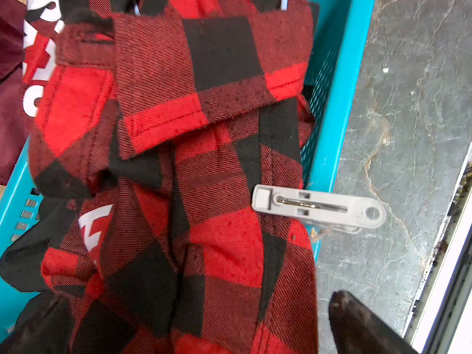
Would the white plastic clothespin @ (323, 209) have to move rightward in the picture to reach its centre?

no

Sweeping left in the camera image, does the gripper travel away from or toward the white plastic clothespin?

away from

